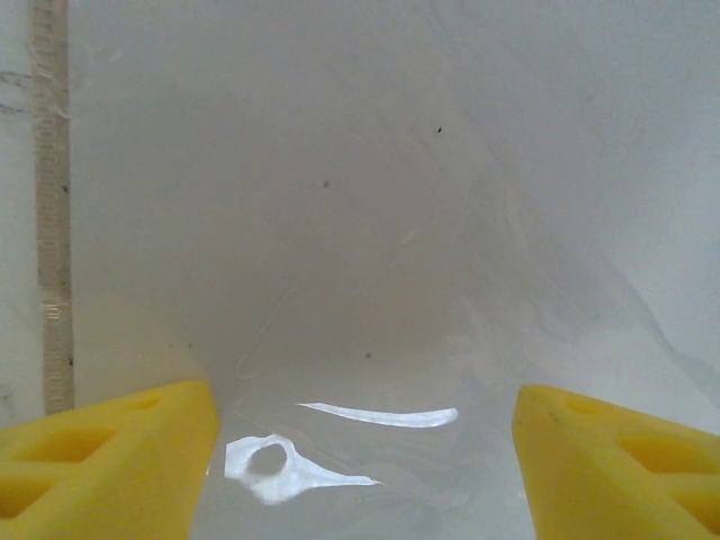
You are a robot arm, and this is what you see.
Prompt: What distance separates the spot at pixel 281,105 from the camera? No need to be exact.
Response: The spot at pixel 281,105 appears at a camera distance of 83 millimeters.

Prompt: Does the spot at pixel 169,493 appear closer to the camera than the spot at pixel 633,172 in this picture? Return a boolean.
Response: True

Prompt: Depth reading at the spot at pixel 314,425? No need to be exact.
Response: The depth of the spot at pixel 314,425 is 100 millimeters.

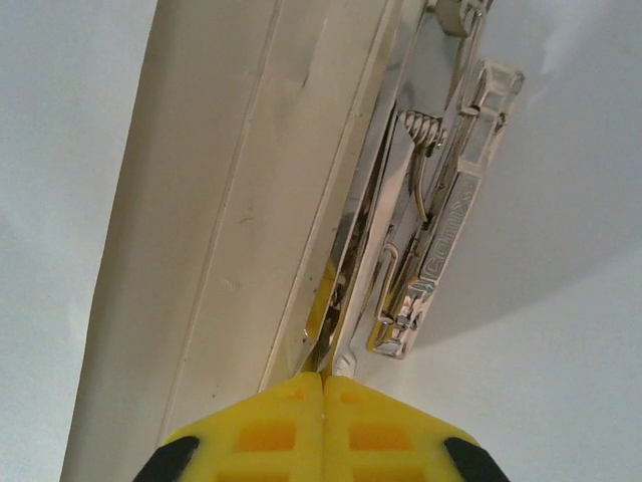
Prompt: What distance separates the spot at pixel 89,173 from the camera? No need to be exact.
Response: The spot at pixel 89,173 appears at a camera distance of 79 millimeters.

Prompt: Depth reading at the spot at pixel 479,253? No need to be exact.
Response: The depth of the spot at pixel 479,253 is 92 millimeters.

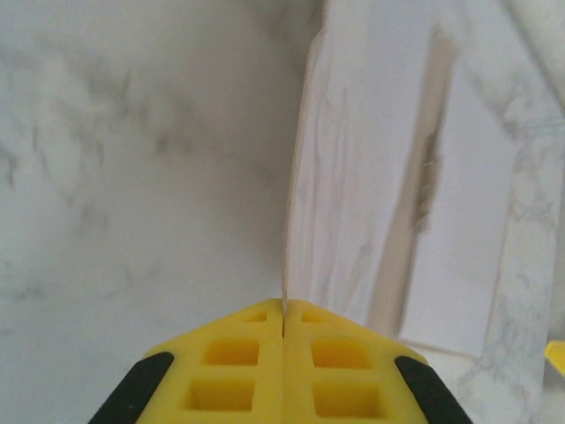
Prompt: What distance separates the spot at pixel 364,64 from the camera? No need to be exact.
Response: The spot at pixel 364,64 appears at a camera distance of 275 millimeters.

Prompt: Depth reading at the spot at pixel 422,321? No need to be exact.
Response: The depth of the spot at pixel 422,321 is 341 millimeters.

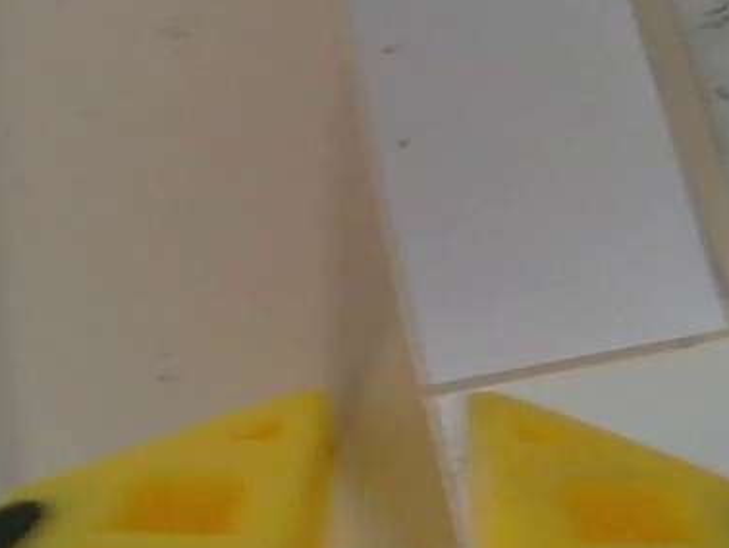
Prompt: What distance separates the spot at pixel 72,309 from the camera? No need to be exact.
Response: The spot at pixel 72,309 appears at a camera distance of 262 millimeters.

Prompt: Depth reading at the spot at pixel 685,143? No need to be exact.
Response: The depth of the spot at pixel 685,143 is 172 millimeters.

